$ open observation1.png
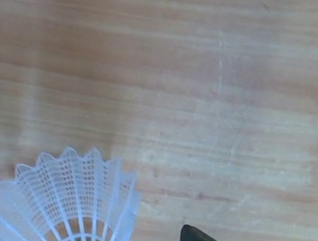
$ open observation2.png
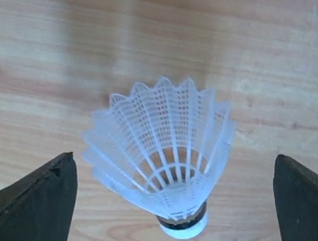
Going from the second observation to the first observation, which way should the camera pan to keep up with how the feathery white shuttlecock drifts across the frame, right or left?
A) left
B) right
A) left
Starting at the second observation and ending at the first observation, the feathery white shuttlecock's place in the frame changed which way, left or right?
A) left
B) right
A) left
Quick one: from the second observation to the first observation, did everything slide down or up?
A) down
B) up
A) down
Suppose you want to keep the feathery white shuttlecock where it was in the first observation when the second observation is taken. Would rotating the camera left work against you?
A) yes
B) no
A) yes
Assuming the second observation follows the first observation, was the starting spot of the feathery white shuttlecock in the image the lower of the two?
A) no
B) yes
B) yes
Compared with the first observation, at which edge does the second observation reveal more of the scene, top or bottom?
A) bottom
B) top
A) bottom
